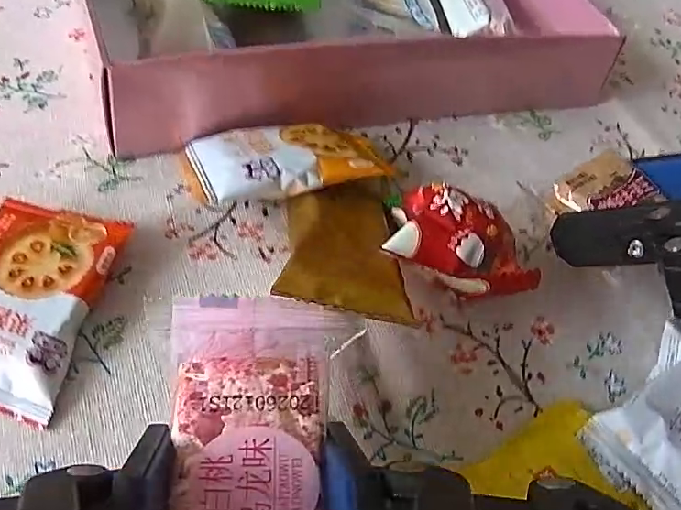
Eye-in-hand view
distant one of the yellow packet near column 268, row 161, the orange-white biscuit packet near column 18, row 306:
yellow packet
length of the yellow packet near column 268, row 161 (centimeters):
7
